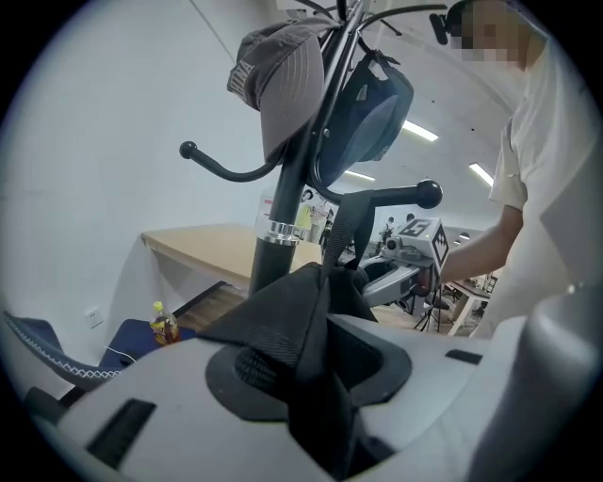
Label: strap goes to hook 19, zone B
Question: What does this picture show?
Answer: A black coat rack with headwear and a black strap hanging from it stands in a white-walled room, with a person in a white shirt on the right and a table behind.

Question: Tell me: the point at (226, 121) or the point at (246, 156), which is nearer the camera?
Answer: the point at (226, 121)

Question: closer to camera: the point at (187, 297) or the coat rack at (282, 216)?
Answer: the coat rack at (282, 216)

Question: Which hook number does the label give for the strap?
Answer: Hook 19

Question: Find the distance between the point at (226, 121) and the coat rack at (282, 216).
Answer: around 54.9 in

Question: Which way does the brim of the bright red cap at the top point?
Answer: The cap at the top is grey rather than bright red, and its brim points down.

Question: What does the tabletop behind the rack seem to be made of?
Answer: Wood or a wood-look board

